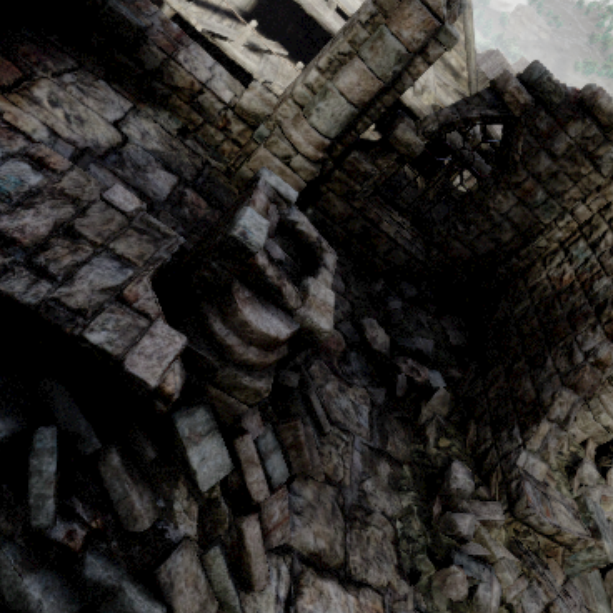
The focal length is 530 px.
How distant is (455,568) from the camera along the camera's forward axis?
673 centimetres

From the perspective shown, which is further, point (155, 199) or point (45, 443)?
point (155, 199)

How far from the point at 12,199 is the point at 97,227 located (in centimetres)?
60

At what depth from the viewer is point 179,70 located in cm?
893

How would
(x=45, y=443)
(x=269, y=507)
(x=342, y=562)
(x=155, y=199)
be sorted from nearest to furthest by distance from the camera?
(x=45, y=443), (x=269, y=507), (x=342, y=562), (x=155, y=199)

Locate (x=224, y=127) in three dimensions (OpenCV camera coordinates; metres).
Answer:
(-1.39, -3.16, 9.44)

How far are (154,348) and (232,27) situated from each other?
503 inches

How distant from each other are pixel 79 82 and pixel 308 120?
3.37 metres

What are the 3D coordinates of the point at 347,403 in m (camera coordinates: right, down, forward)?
(0.64, 1.39, 7.90)

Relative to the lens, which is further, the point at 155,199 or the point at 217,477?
the point at 155,199

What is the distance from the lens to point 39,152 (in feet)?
15.6

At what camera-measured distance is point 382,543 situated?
22.1 feet

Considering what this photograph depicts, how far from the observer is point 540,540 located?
25.8 ft

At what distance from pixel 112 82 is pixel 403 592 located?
331 inches

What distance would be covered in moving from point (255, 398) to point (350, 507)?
2.46 metres

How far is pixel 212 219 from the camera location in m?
8.36

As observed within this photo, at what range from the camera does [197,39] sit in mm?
15702

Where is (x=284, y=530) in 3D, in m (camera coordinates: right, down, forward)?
(-0.18, 2.28, 5.83)

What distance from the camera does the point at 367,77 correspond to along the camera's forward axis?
26.5 feet

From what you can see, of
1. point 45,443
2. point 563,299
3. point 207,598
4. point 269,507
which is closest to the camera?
point 45,443

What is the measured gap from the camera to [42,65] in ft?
25.8

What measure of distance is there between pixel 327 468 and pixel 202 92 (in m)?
6.38
